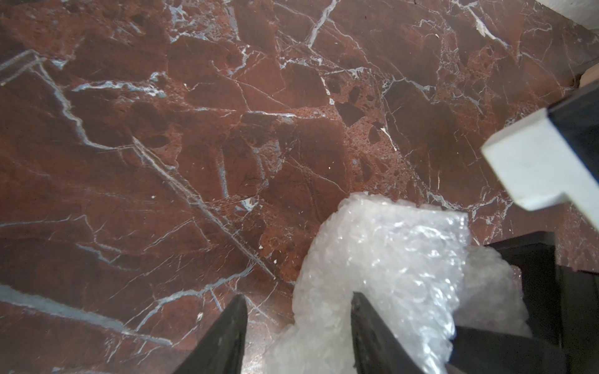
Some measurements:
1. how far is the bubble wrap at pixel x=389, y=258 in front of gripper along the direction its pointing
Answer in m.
It's 0.014m.
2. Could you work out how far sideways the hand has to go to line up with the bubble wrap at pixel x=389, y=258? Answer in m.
Maybe 0.044m to the right.
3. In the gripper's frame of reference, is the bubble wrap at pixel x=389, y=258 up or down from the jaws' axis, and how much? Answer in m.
Target offset 0.013m up.
